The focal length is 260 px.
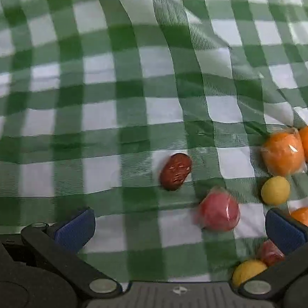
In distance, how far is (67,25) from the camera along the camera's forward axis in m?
0.24

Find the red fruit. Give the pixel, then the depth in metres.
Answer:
[218, 210], 0.192 metres

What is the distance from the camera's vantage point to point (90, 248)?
19.1cm

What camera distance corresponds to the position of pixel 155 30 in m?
0.22

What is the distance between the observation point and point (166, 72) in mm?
253

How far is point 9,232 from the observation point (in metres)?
0.19

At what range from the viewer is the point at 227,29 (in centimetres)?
25.5

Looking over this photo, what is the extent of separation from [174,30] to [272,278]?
20.9 centimetres

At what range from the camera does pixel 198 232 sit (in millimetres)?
200

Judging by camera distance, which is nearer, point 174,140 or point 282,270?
point 282,270

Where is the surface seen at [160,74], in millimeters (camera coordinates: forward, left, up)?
(254, -6, 80)

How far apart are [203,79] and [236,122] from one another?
5.3cm

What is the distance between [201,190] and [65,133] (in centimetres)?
13.1

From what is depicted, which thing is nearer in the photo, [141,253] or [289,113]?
[141,253]

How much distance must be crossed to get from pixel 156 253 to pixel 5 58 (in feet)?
0.87

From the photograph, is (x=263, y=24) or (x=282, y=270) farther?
(x=263, y=24)

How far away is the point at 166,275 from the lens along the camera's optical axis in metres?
0.18

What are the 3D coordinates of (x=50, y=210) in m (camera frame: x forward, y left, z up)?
(0.203, 0.087, -0.046)
